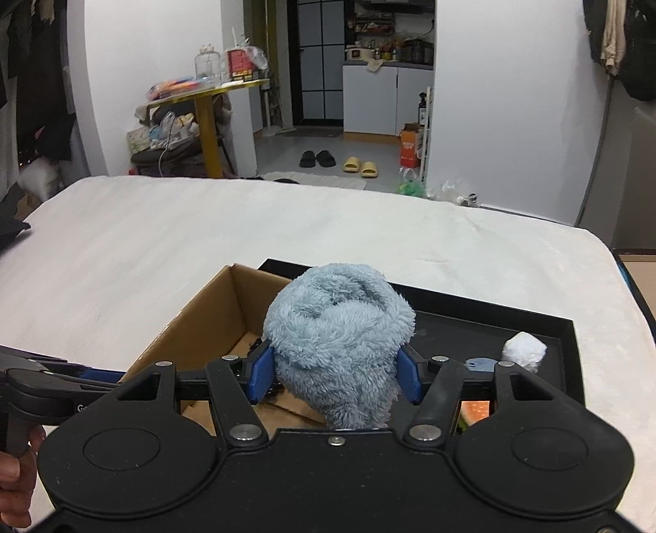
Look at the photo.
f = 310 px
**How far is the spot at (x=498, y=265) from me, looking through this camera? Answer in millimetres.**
403

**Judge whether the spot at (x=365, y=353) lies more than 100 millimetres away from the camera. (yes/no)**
Yes

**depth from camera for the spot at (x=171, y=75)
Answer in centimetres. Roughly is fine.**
123

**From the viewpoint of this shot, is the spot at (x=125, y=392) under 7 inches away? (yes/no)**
Yes

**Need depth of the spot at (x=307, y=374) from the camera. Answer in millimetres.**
119

